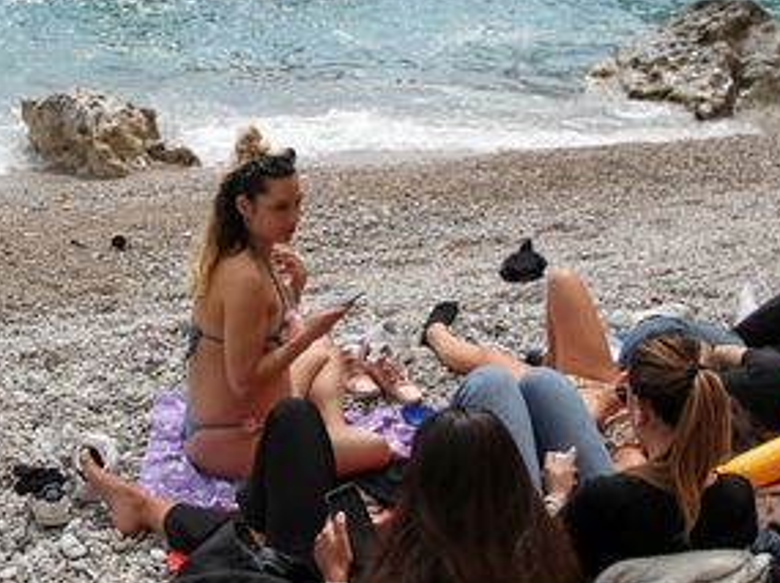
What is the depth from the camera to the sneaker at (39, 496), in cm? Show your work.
Opposite edges: (43, 464), (43, 529)
Physical span parallel to the image plane ≈ 27.6 cm
Span in pixels = 529 - 464 = 65 px
Focal length ≈ 1410 px
Distance from the camera = focal length × physical span / span in pixels = 1410 × 27.6 / 65 = 598.7 cm
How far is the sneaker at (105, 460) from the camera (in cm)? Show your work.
Opposite edges: (95, 431), (95, 503)
Physical span parallel to the image plane ≈ 32.3 cm
Span in pixels = 503 - 431 = 72 px
Distance from the camera = focal length × physical span / span in pixels = 1410 × 32.3 / 72 = 632.5 cm
